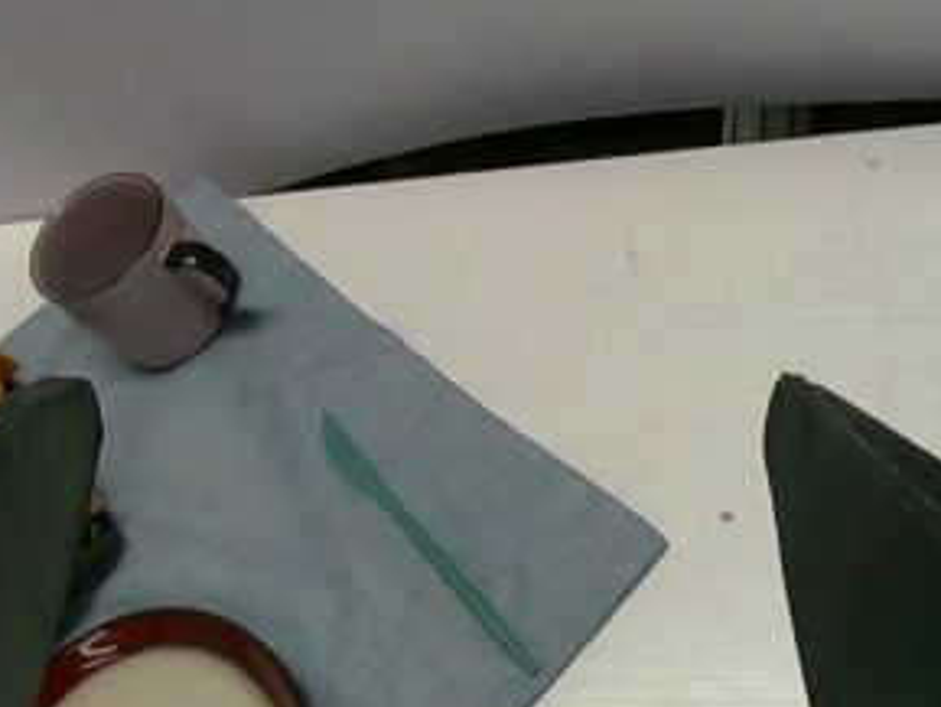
Is the cup closest to the right or left edge of the photo? -> Left
To centre the cup in the photo, should the camera be panned right or left? -> Left
